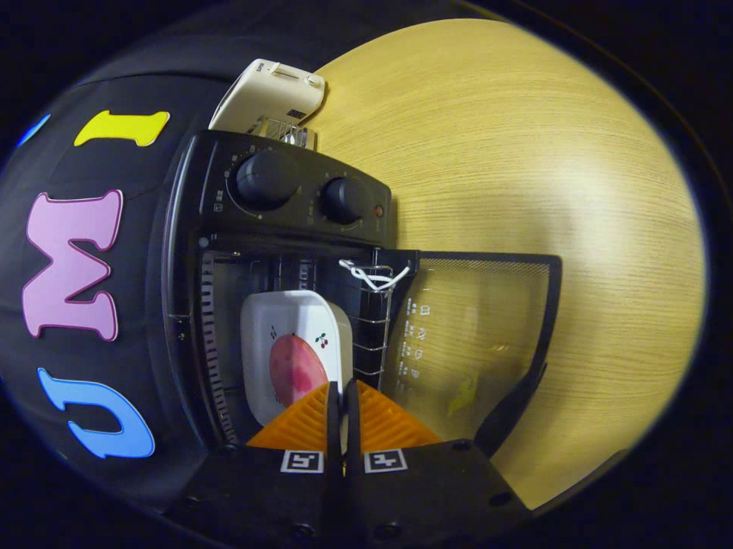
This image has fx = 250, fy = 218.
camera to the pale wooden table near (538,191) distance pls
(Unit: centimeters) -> About 14.4 centimeters from the camera.
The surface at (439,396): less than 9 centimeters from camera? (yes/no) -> no
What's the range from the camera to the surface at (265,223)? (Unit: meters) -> I'd say 0.115 meters.
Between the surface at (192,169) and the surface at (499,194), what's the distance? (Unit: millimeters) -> It's about 206 millimeters.
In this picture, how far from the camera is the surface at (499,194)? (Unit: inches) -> About 6.5 inches from the camera.
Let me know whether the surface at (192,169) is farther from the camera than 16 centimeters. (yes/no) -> no
